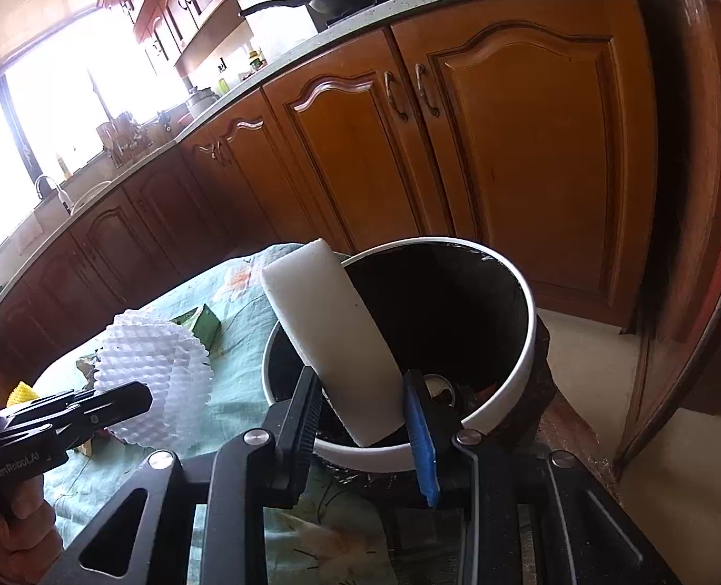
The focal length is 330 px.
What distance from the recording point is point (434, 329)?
0.302 meters

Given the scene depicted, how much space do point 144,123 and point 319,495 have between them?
6.438 ft

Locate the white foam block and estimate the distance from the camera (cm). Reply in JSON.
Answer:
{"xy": [339, 353], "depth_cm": 12.3}

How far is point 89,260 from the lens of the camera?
42.29 inches

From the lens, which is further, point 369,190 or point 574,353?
point 369,190

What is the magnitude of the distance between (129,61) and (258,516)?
2.369 meters

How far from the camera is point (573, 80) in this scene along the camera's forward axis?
340 millimetres

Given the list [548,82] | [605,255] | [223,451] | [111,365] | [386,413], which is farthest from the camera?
[605,255]

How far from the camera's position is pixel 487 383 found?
265 millimetres

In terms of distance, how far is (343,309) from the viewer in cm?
12.3

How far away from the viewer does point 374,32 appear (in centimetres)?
46.3

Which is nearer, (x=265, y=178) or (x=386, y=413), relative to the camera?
(x=386, y=413)

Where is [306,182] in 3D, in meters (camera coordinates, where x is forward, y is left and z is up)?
(0.917, 0.160, 0.324)

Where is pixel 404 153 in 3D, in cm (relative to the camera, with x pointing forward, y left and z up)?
(65.0, -9.4, 29.8)

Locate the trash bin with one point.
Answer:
(521, 353)

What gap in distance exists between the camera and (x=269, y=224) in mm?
1227

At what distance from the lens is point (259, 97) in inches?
29.90

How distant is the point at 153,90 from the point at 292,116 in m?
1.500

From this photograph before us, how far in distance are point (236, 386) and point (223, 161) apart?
3.706 ft
